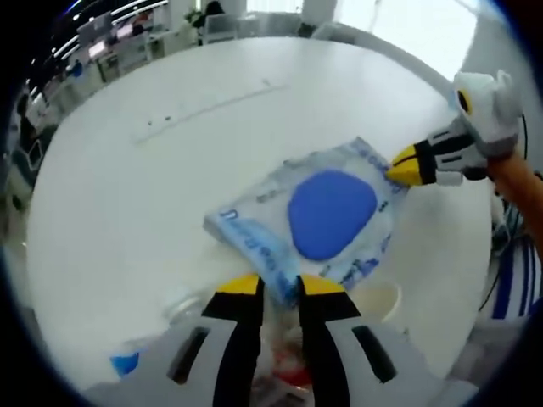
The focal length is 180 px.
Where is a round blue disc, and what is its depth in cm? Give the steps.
Location: (333, 205)
Edges: (297, 186), (355, 236)
Apparent size = sqrt((355 - 297)^2 + (236 - 186)^2) = 77 px
Actual size: about 7.3 cm
Depth = focal length * actual size / apparent size = 180 * 7.3 / 77 = 17.1 cm
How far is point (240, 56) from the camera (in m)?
0.41
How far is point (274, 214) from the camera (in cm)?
15.3
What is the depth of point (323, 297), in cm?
8.5
